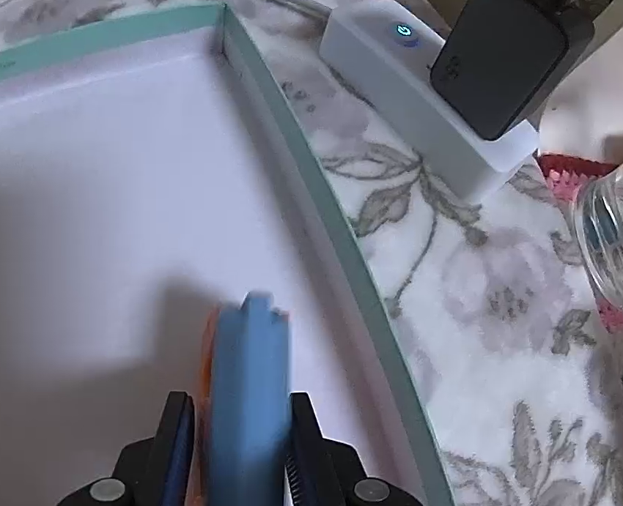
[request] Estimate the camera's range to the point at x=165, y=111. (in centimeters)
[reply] 18.6 centimeters
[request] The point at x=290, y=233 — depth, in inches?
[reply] 6.8 inches
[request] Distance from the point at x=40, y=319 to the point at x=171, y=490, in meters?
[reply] 0.093 meters
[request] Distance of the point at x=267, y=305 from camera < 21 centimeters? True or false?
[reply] true
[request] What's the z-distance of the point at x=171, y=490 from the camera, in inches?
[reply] 3.0 inches
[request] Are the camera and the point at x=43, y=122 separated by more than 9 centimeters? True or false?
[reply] true
